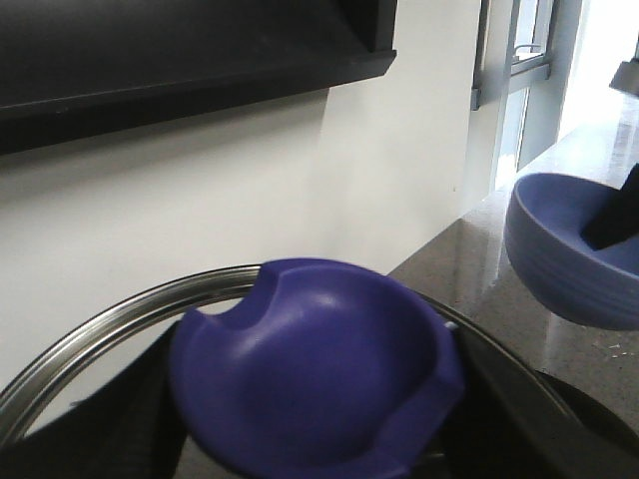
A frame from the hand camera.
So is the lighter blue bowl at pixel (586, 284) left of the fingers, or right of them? Right.
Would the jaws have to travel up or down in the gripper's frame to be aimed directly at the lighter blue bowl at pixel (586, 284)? Down.
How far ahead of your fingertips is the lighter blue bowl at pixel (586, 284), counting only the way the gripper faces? 0.183 meters.
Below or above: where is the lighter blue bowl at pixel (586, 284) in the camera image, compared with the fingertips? Above.
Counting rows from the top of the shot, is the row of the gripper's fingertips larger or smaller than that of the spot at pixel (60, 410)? Smaller.
